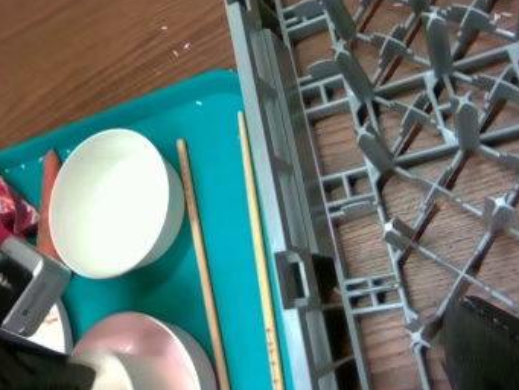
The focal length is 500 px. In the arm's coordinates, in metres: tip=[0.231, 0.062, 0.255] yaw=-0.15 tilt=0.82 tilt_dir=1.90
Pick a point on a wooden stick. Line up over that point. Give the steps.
Wooden stick: at (183, 153)
Going straight down, the gripper lands at: (391, 295)
Gap right in the image ≈ -0.160 m
Gap up in the image ≈ 0.112 m
Image right, in the arm's axes = (cos(yaw), sin(yaw)) = (cos(-0.15), sin(-0.15)) = (0.989, -0.149)
Image up, in the arm's axes = (-sin(yaw), cos(yaw)) = (0.149, 0.989)
Move = gap right × image right + gap up × image up = -0.160 × (0.989, -0.149) + 0.112 × (0.149, 0.989) = (-0.142, 0.135) m
New position = tip + move = (0.231, 0.062) + (-0.142, 0.135) = (0.089, 0.197) m
Length of the move = √((-0.142)² + 0.135²) = 0.196 m
Already lined up (within 0.02 m)? 0.196 ≥ 0.02, so no
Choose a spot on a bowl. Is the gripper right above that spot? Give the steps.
Bowl: at (116, 198)
Going straight down, the gripper lands at: (391, 295)
Gap right in the image ≈ -0.202 m
Gap up in the image ≈ 0.072 m
Image right, in the arm's axes = (cos(yaw), sin(yaw)) = (cos(-0.15), sin(-0.15)) = (0.989, -0.149)
Image up, in the arm's axes = (-sin(yaw), cos(yaw)) = (0.149, 0.989)
Move = gap right × image right + gap up × image up = -0.202 × (0.989, -0.149) + 0.072 × (0.149, 0.989) = (-0.189, 0.101) m
New position = tip + move = (0.231, 0.062) + (-0.189, 0.101) = (0.042, 0.163) m
Length of the move = √((-0.189)² + 0.101²) = 0.214 m
Lined up (within 0.02 m)? 0.214 ≥ 0.02, so no
